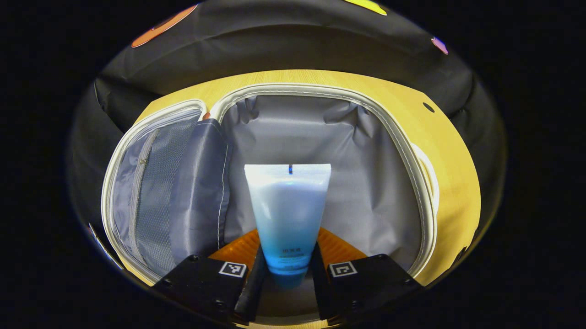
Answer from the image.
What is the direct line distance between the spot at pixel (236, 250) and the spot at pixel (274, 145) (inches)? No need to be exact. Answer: 6
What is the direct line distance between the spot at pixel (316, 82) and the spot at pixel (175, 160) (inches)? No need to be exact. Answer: 13
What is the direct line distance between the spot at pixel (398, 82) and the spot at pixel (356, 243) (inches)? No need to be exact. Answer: 23
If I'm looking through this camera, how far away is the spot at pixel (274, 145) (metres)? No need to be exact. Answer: 0.18
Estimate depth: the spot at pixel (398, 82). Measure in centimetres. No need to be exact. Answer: 33
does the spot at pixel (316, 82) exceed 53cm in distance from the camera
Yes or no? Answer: no
